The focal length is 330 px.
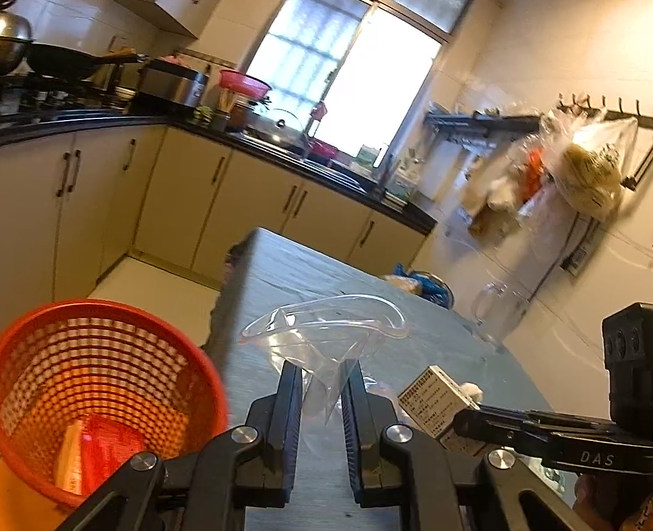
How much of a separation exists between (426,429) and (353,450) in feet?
0.48

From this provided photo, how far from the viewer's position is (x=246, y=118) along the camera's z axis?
67.31 inches

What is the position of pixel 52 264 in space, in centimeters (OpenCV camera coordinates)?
(-85.7, -1.9, 77.4)

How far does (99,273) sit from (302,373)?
1495 mm

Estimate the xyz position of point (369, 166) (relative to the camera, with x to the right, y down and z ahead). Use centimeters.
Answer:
(28.2, -64.7, 209.3)

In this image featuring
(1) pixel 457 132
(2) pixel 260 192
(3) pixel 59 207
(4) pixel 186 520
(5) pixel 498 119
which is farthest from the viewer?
(1) pixel 457 132

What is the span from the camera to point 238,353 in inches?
12.54

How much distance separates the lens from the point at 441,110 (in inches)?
67.82

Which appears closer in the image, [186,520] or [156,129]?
[186,520]

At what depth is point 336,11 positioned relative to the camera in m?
1.75

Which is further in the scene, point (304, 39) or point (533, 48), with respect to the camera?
point (304, 39)

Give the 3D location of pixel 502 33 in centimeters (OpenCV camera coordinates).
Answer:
(115.0, -154.1, 155.3)

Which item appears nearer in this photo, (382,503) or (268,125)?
(382,503)

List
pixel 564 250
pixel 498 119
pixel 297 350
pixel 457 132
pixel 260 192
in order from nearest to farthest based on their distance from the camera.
1. pixel 297 350
2. pixel 564 250
3. pixel 498 119
4. pixel 260 192
5. pixel 457 132

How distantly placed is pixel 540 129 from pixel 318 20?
1640 millimetres

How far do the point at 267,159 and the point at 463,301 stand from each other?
107.5 centimetres

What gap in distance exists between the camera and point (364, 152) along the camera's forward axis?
6.768 ft

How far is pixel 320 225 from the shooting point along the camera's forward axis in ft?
5.35

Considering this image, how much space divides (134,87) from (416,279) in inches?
64.47

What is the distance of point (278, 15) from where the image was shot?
1.70 meters

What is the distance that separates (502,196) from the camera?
1102 millimetres

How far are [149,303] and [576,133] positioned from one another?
1756mm

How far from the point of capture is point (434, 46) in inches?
73.18
